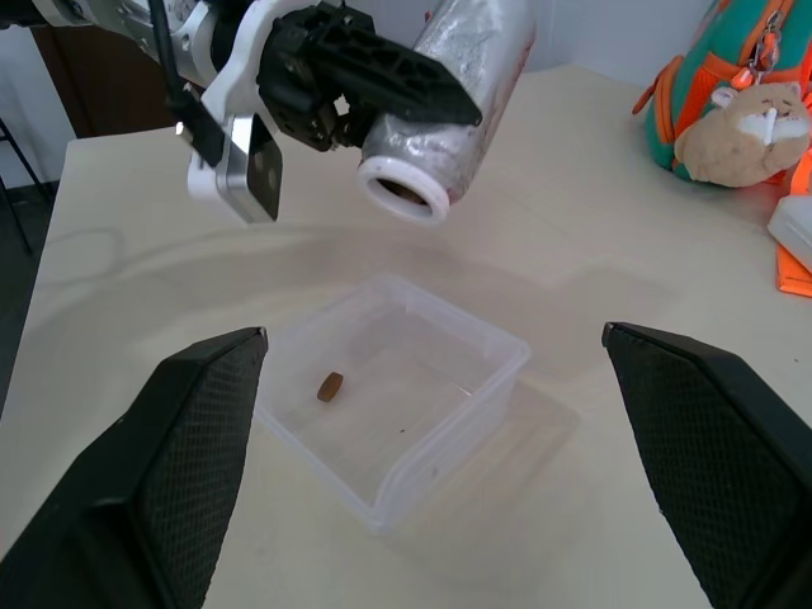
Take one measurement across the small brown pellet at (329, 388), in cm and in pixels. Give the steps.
True size: about 1.7 cm
Endpoints: (321, 401), (339, 373)
Size in the image = sqrt((339 - 321)^2 + (401 - 373)^2) = 33 px
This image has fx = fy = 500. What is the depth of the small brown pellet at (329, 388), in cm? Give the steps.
Distance = focal length * true size / size in the image = 500 * 1.7 / 33 = 25.8 cm
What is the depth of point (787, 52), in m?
0.390
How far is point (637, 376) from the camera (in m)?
0.091
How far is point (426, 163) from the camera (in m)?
0.196
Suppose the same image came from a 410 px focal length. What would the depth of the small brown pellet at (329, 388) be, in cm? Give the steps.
Distance = focal length * true size / size in the image = 410 * 1.7 / 33 = 21.1 cm
